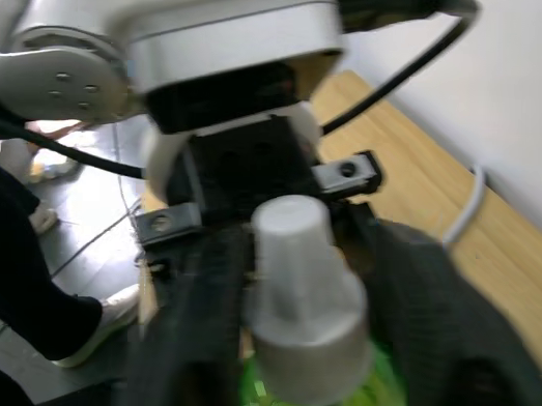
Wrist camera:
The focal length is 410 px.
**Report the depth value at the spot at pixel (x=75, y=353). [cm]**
99 cm

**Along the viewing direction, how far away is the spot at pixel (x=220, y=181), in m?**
0.13 m

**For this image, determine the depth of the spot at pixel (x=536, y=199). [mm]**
288 mm

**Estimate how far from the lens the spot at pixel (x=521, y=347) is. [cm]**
6 cm

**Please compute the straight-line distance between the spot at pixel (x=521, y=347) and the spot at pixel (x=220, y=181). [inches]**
4 in

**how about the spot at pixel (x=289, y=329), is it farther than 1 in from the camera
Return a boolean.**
true

